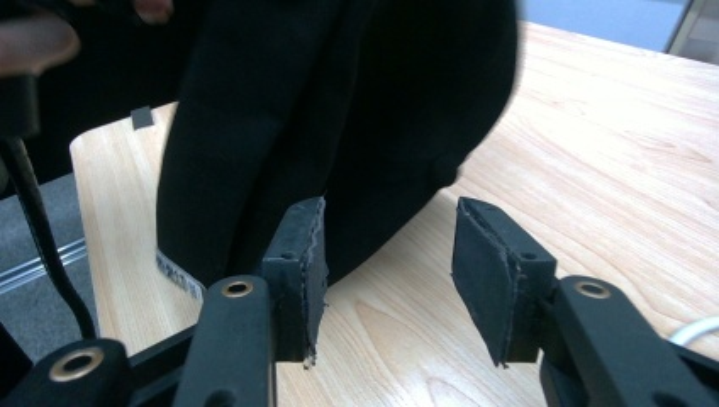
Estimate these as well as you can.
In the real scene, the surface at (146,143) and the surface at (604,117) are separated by 43.3 centimetres, point to point.
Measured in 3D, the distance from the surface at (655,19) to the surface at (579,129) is 115.0 centimetres.
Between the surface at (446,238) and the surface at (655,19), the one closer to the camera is the surface at (446,238).
